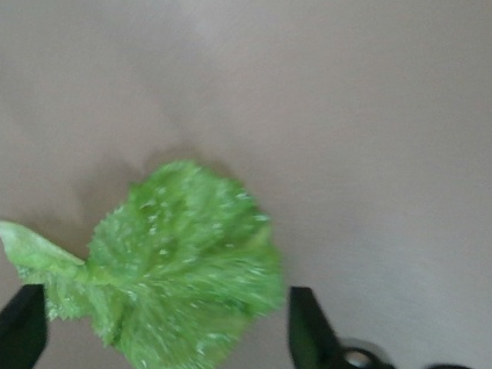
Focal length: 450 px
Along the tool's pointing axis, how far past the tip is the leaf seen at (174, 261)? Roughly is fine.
9 centimetres
